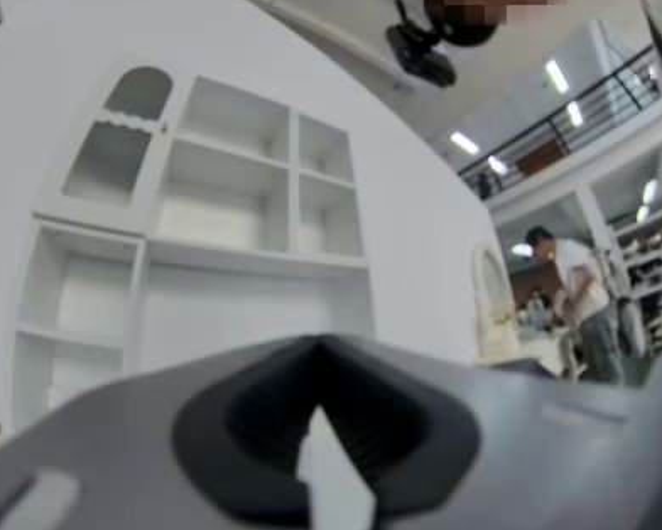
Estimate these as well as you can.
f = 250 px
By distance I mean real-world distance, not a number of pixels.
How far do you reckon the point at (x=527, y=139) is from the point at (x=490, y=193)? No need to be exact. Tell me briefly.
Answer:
roughly 1.5 meters
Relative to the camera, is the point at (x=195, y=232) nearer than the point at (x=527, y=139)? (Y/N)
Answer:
Y
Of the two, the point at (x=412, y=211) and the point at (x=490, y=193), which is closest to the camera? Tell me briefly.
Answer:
The point at (x=412, y=211), it seems.
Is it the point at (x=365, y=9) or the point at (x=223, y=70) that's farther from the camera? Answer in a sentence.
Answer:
That would be the point at (x=365, y=9).
